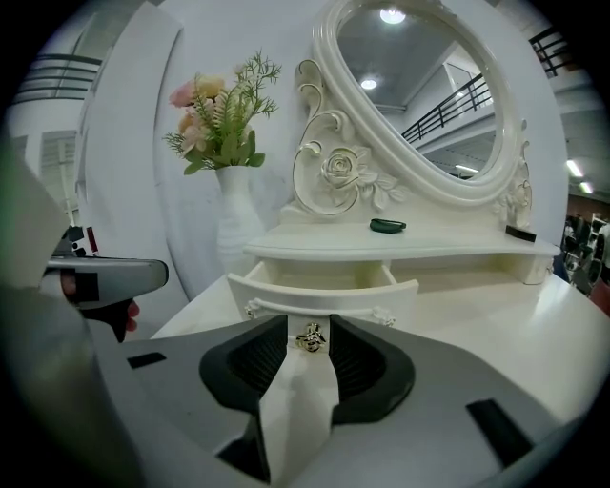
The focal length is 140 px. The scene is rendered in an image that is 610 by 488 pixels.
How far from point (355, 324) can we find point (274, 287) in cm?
6.6

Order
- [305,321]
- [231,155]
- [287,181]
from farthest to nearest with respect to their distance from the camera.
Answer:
[287,181] > [231,155] > [305,321]

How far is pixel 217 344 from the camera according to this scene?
5.5 centimetres

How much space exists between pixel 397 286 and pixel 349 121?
252mm

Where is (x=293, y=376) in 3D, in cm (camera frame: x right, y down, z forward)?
(-1.1, 11.8, 10.1)

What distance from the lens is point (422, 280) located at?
0.697ft

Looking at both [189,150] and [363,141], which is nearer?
[189,150]

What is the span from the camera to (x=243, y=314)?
0.137 m

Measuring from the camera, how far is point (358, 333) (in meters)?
0.073

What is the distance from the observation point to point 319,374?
0.337ft

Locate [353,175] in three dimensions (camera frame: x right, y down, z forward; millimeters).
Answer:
(75, -108, 208)

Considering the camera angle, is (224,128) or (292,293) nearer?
(292,293)

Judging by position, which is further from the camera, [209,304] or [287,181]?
[287,181]

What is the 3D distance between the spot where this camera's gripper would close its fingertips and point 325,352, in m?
0.061

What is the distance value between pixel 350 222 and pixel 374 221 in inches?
1.88

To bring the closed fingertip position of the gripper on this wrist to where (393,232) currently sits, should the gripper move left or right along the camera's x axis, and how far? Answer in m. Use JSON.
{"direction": "right", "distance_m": 0.129}

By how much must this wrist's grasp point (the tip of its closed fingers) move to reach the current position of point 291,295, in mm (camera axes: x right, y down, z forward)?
(-4, -13, 0)

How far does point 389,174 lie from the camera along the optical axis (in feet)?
0.697

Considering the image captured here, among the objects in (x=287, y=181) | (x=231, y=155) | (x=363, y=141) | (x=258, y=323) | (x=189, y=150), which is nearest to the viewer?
(x=258, y=323)

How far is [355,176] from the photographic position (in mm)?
209

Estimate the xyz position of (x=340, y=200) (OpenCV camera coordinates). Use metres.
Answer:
(0.061, -0.076, 0.241)

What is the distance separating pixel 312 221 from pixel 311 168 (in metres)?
0.095

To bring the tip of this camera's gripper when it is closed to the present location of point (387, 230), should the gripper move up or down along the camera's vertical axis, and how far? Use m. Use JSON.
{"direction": "up", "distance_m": 0.073}

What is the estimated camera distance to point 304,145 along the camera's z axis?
219mm

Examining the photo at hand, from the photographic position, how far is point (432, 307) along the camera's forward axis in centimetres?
15.4

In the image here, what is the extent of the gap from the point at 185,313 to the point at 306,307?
0.205 meters

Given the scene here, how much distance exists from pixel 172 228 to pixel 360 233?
56.7cm
